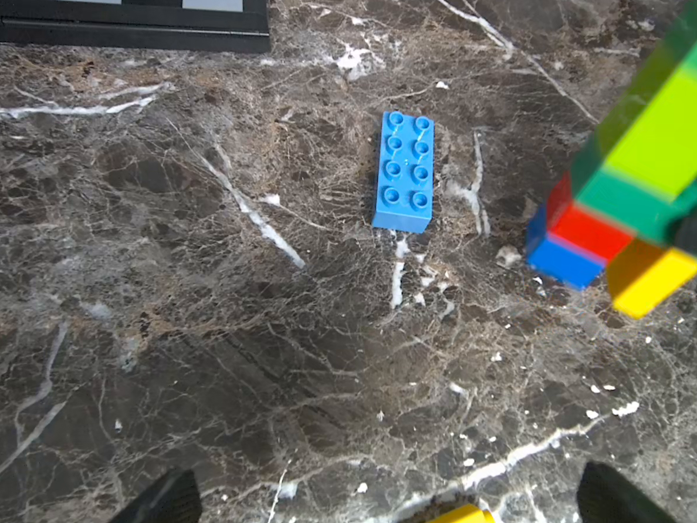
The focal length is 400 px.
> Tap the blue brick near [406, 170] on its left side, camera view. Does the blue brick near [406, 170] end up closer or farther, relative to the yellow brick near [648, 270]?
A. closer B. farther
A
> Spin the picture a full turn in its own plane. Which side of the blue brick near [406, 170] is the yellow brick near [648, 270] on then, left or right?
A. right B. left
A
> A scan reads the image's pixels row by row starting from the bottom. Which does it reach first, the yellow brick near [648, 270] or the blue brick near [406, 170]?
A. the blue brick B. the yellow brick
B
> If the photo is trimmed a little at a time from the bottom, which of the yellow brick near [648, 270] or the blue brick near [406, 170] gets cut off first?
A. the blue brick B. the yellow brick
B
